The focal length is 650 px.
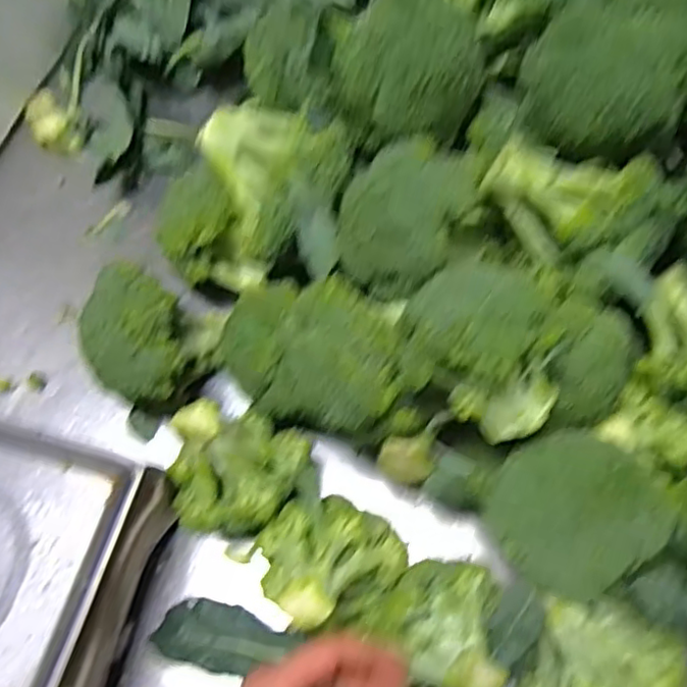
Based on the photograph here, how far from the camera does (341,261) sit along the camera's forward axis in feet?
1.807

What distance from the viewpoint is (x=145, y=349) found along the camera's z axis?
584 mm

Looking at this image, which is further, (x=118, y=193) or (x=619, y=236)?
(x=118, y=193)

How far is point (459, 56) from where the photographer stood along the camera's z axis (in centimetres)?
51.4

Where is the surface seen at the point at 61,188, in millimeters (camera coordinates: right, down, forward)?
(-298, -159, 772)

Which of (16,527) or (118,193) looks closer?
(16,527)

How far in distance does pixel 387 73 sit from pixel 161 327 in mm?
275

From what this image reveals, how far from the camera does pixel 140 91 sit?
2.622 feet

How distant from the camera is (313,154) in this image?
561 mm

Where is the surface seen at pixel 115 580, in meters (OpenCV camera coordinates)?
(-0.184, 0.195, 0.530)

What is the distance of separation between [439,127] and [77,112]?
1.477 ft

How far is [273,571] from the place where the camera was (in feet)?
1.724

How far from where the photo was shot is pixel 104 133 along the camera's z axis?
0.793m

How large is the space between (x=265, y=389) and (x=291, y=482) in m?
0.085

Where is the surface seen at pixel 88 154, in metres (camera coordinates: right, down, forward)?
(-0.274, -0.199, 0.790)

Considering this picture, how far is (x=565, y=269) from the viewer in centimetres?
52.6

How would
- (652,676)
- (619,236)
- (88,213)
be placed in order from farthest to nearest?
(88,213) → (619,236) → (652,676)

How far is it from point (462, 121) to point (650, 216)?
0.565 ft

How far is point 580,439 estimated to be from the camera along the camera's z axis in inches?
18.22

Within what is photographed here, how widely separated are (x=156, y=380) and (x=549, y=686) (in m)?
0.414

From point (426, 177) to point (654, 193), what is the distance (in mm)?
169

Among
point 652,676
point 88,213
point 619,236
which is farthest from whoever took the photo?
point 88,213

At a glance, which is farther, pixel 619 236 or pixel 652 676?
pixel 619 236
